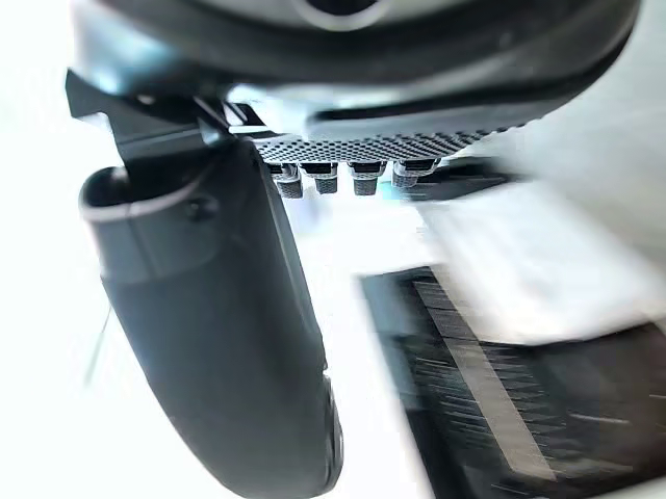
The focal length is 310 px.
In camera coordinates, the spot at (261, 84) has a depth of five centimetres.
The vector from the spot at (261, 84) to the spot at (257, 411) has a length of six centimetres.
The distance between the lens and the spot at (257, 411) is six centimetres.
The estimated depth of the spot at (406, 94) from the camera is five centimetres.
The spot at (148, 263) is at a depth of five centimetres.
